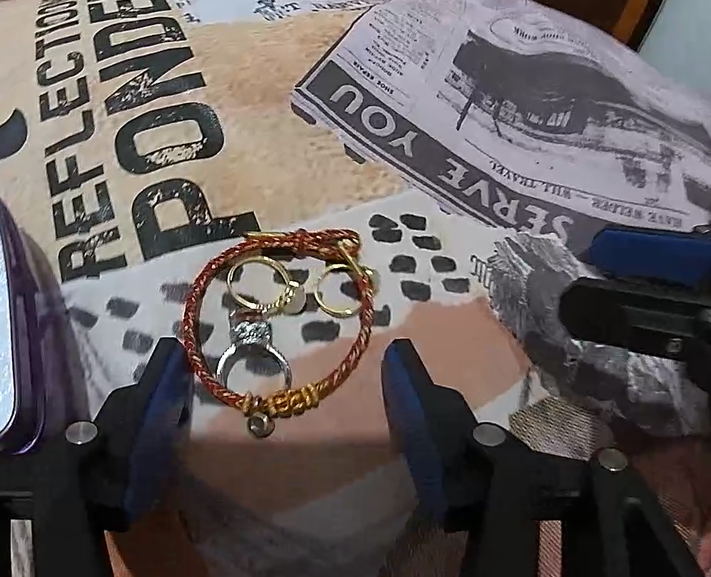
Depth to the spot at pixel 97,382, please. It's 4.2 inches away.
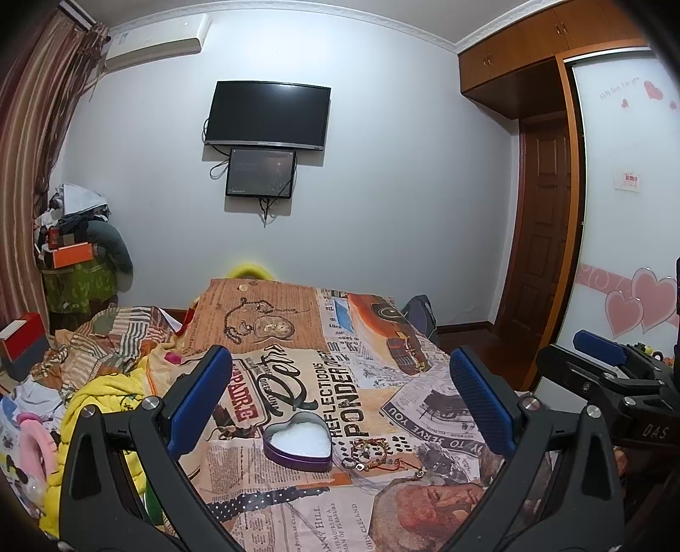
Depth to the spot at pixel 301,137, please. It's 55.0 inches away.
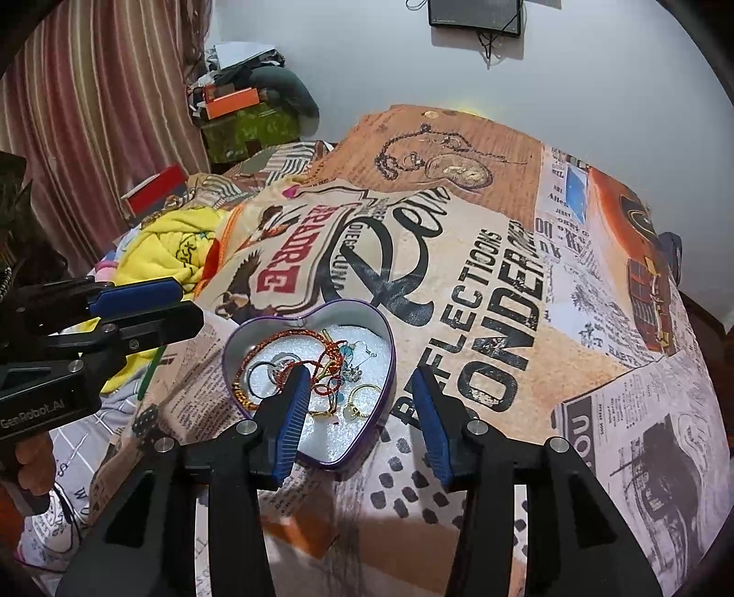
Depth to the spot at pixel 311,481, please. It's 5.3 inches away.
